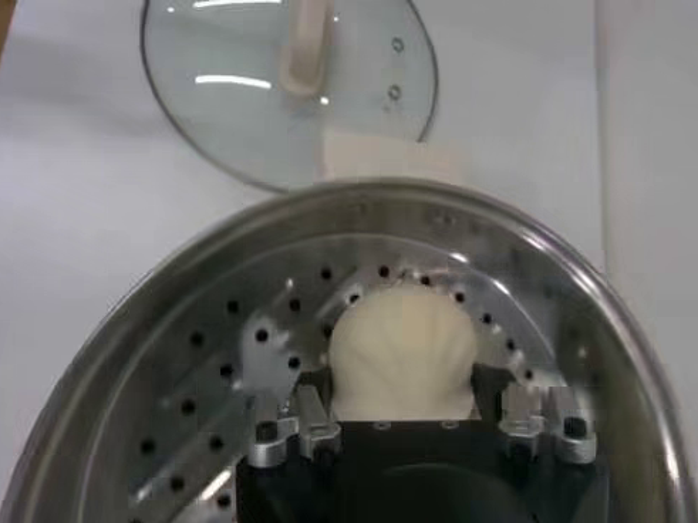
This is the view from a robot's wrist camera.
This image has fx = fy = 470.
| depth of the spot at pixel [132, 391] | 23.2 cm. |
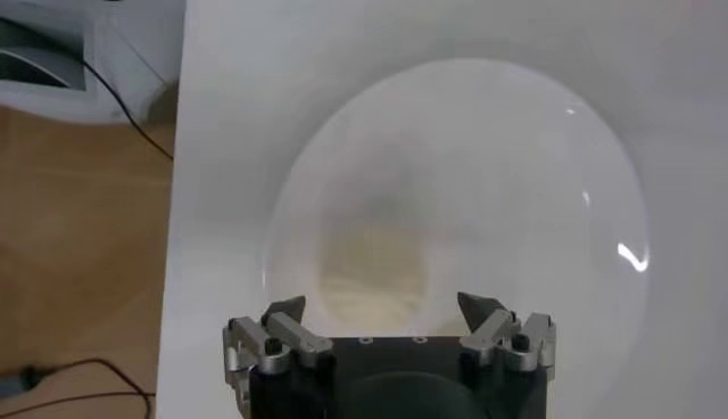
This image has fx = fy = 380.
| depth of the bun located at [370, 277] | 29.0 cm. |
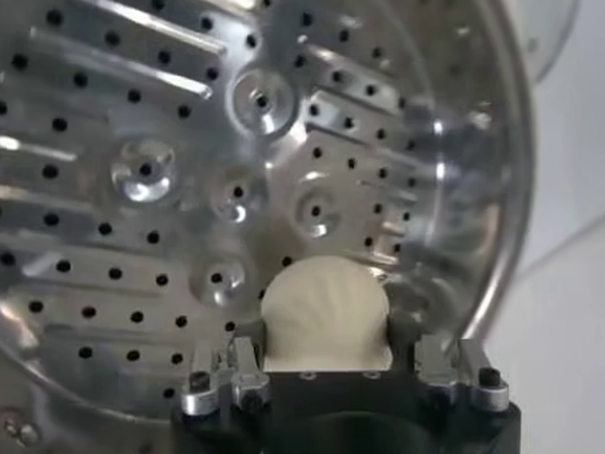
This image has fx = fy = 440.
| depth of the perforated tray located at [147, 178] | 23.0 cm. |
